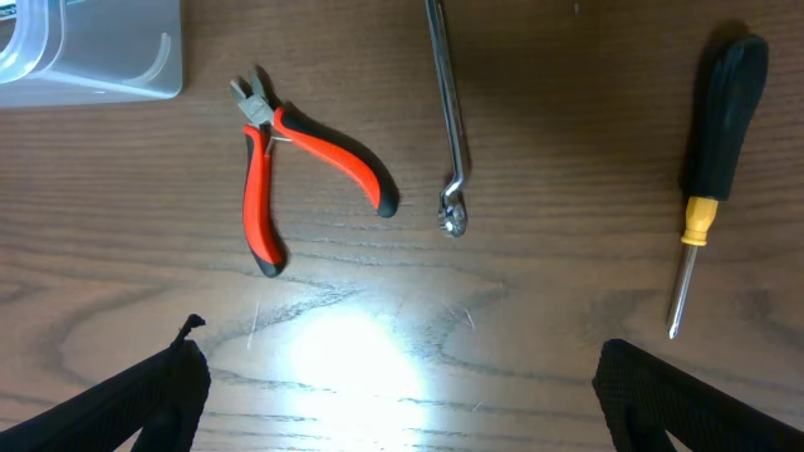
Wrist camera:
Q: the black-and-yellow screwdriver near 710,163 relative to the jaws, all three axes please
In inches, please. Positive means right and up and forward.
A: [+5.9, +0.7, +4.6]
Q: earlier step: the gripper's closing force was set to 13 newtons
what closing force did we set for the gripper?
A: it was set to 13 newtons.
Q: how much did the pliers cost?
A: can't tell from the photo
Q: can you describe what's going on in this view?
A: a few hand tools are laid out on a brown wood-grain surface: red and black pliers, a thin metal rod-like tool and a black and yellow screwdriver. a clear plastic container pokes in at the top left, and two dark gripper fingers show at the bottom. there's a bright light reflection on the surface near the bottom.
